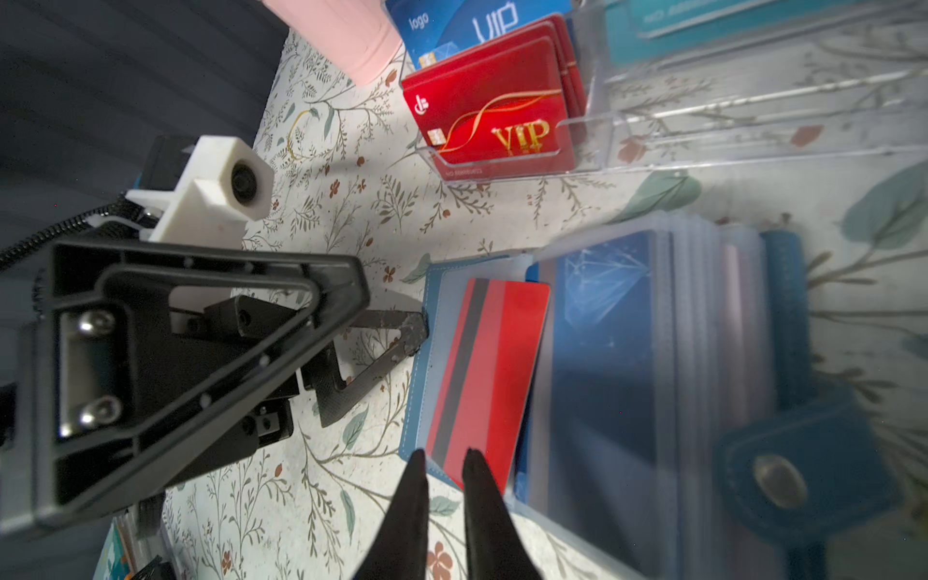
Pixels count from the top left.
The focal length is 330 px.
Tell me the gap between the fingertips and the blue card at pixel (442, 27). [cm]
It's 17.0 cm.
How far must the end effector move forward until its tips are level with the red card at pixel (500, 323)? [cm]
Close to 5.9 cm.
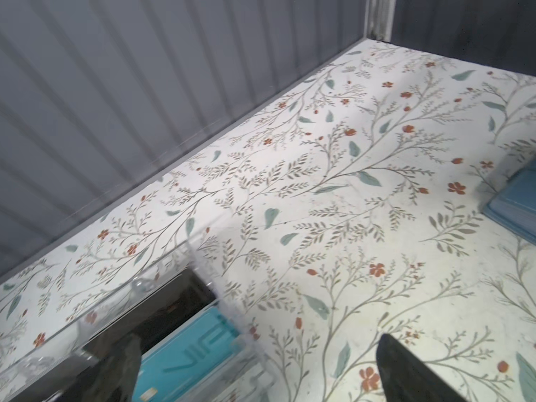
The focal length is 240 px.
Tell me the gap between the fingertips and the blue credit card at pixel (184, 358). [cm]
It's 12.4 cm.
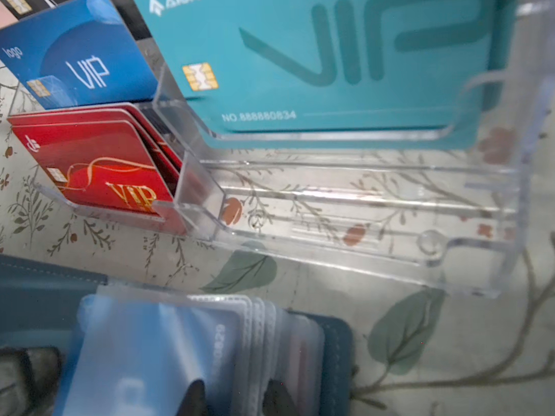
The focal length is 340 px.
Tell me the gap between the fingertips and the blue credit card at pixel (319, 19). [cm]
It's 9.5 cm.
